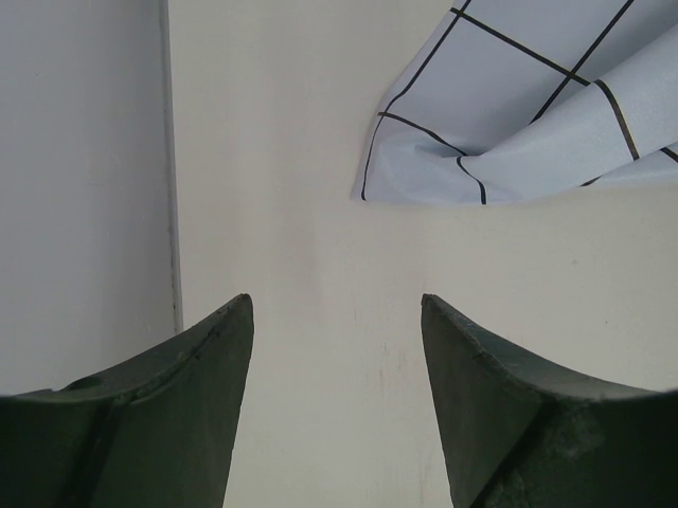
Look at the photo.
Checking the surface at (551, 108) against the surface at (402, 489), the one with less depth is the surface at (551, 108).
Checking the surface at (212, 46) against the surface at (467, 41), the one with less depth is the surface at (467, 41).
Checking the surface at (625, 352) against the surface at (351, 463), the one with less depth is the surface at (625, 352).
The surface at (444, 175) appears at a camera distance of 0.27 metres.
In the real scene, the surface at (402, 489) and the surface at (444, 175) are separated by 0.22 metres, point to point.
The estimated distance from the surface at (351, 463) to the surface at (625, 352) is 0.20 metres.
